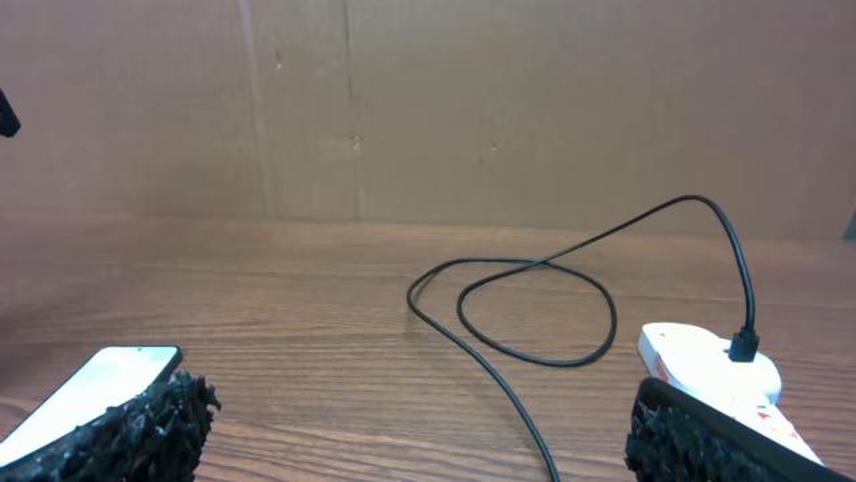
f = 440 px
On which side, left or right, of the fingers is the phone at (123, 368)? left
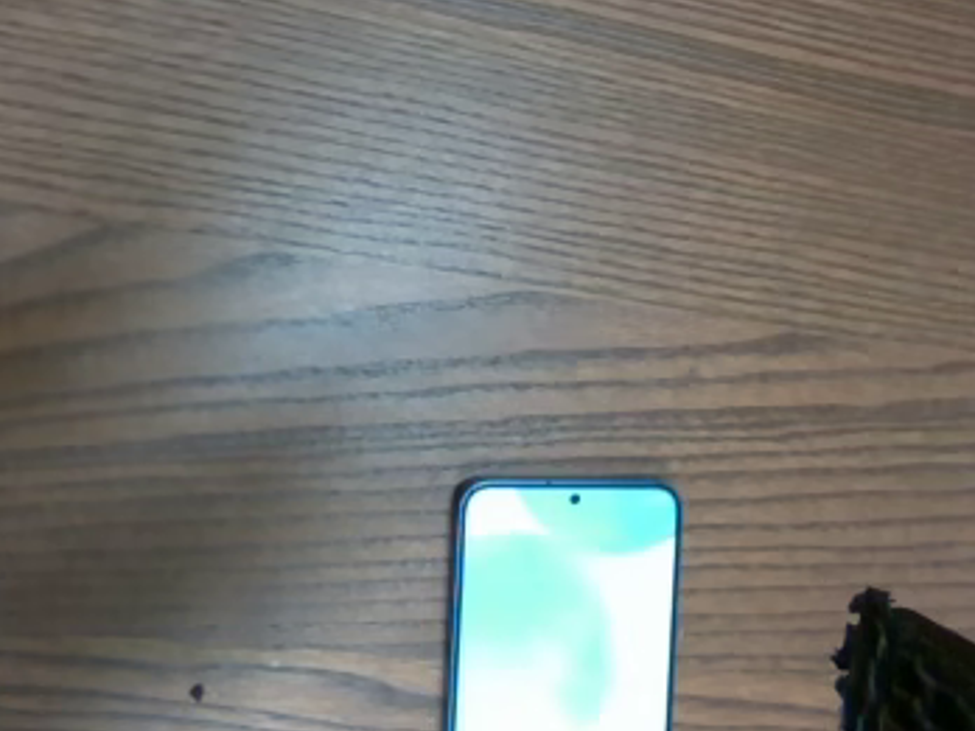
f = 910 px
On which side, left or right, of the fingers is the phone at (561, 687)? right
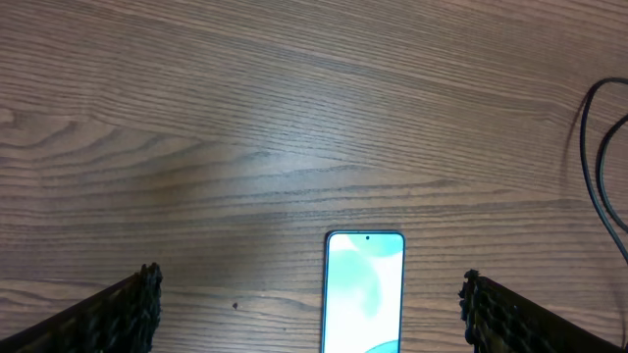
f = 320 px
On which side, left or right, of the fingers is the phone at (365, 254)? right
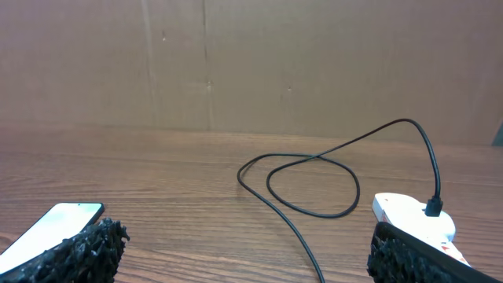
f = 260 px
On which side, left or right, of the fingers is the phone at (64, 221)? left
